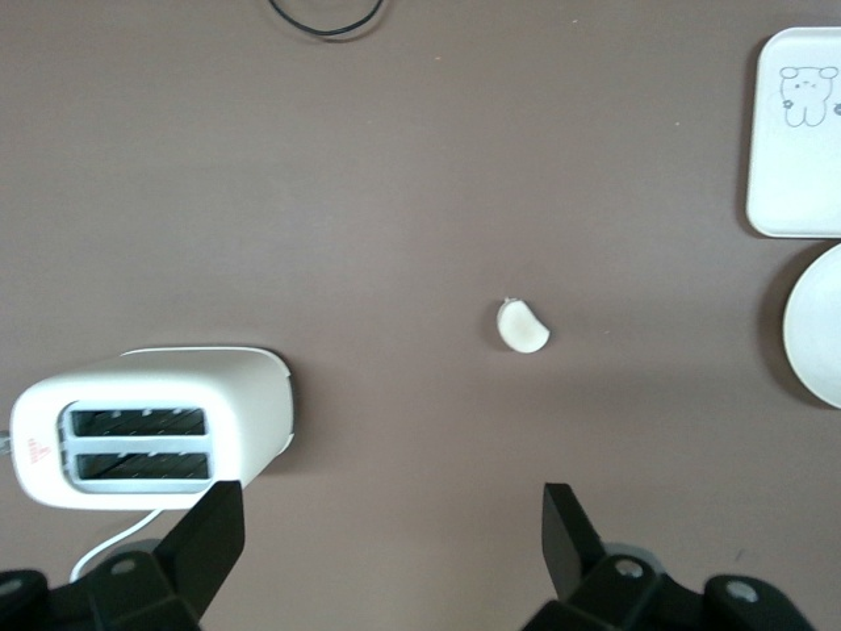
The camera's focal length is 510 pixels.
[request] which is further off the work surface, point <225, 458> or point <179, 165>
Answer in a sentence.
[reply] Of point <225, 458> and point <179, 165>, point <225, 458> is higher.
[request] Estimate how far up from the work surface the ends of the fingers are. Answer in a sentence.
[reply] To bring its tips level with the work surface, the hand must descend 43.1 cm.
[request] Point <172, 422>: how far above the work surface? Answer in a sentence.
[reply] Relative to the work surface, the height of point <172, 422> is 16.6 cm.
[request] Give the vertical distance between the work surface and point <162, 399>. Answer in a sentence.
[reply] Point <162, 399> is 18.3 cm above the work surface.
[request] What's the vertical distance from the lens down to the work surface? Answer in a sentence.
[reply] The lens's height over the work surface is 59.0 cm.
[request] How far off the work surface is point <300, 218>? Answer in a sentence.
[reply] Measured up from the work surface, point <300, 218> is at 0.0 cm.
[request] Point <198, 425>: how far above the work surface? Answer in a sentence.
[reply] Point <198, 425> is 16.6 cm above the work surface.
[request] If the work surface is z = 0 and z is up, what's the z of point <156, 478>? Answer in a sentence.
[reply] Point <156, 478> is 17.4 cm above the work surface.
